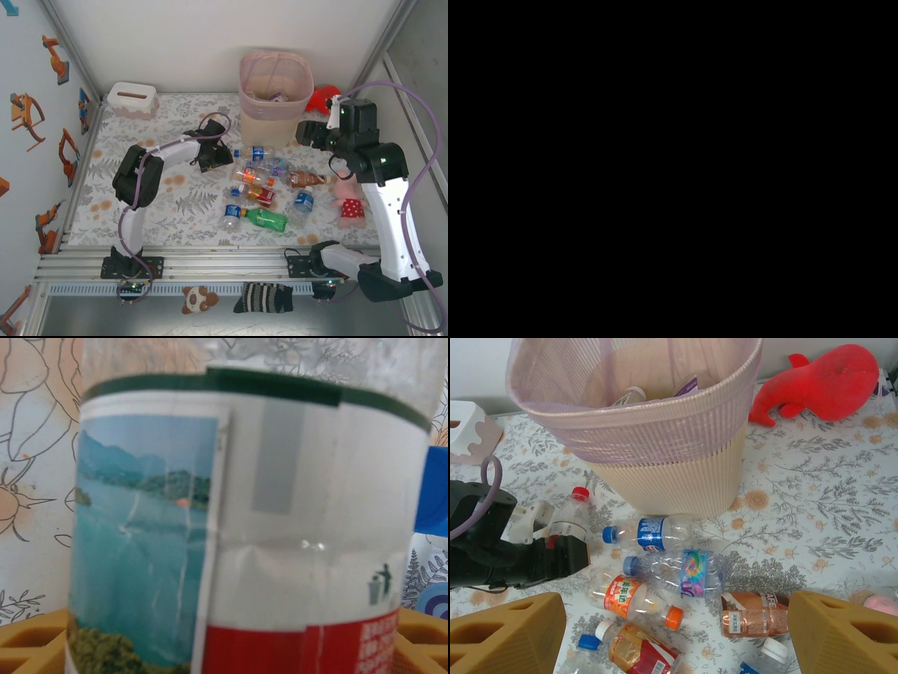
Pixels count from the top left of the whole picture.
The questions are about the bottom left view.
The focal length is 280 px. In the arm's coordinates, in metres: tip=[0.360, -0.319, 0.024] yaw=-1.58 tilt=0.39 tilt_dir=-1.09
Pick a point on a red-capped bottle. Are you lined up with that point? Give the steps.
Red-capped bottle: at (245, 513)
Where the gripper would land: (215, 589)
Offset right in the image ≈ -0.009 m (as if seen from straight overhead; perspective puts the point's pixel right of the landing spot)
Offset up in the image ≈ 0.044 m
Image right, in the arm's axes = (cos(yaw), sin(yaw)) = (cos(-1.58), sin(-1.58)) = (-0.009, -1.000)
Image up, in the arm's axes = (-sin(yaw), cos(yaw)) = (1.000, -0.009)
Move = offset right × image right + offset up × image up = -0.009 × (-0.009, -1.000) + 0.044 × (1.000, -0.009) = (0.044, 0.009) m
Goal = tip + move = (0.360, -0.319) + (0.044, 0.009) = (0.404, -0.310) m
Distance to move = √(0.044² + 0.009²) = 0.045 m
Lined up (within 0.02 m)? 0.045 ≥ 0.02, so no
